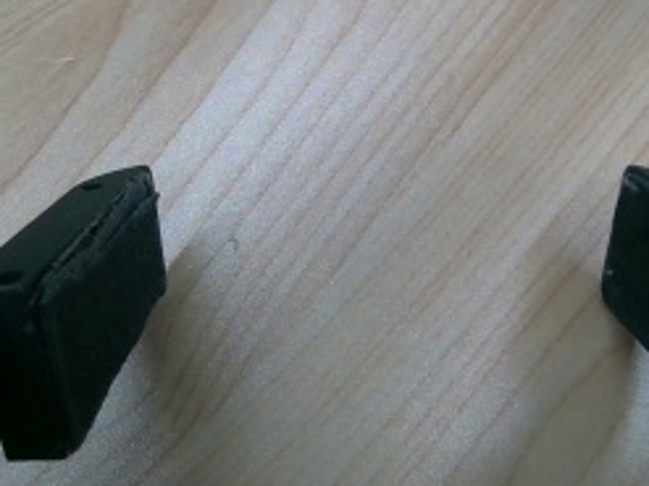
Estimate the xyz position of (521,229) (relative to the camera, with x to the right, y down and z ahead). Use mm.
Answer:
(37, -3, 105)

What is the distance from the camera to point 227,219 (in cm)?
10.7

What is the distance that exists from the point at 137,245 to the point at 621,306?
79 mm

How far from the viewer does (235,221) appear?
0.107m

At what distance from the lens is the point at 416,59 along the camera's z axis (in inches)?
4.70

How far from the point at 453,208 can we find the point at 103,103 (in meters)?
0.074

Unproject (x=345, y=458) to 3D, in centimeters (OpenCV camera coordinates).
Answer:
(0.3, 3.4, 9.1)

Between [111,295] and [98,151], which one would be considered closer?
[111,295]

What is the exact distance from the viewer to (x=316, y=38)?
4.82 inches

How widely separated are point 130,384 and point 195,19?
0.257 feet

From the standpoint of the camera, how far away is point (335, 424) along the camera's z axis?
93mm

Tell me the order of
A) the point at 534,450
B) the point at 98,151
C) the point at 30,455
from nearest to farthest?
the point at 30,455, the point at 534,450, the point at 98,151

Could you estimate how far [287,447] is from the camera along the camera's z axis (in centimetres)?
9.2

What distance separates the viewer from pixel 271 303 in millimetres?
101

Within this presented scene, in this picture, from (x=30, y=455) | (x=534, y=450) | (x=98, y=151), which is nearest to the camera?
(x=30, y=455)

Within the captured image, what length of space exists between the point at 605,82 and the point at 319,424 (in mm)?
90

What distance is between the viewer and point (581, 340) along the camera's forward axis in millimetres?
97

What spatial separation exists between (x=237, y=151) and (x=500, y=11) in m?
0.067

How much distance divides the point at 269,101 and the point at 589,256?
0.226ft

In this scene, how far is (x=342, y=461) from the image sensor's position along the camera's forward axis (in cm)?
9.1

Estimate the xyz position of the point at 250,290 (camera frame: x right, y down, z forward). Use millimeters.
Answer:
(-13, 8, 102)

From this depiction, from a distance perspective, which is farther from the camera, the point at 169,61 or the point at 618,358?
the point at 169,61

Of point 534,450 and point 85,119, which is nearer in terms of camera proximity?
point 534,450
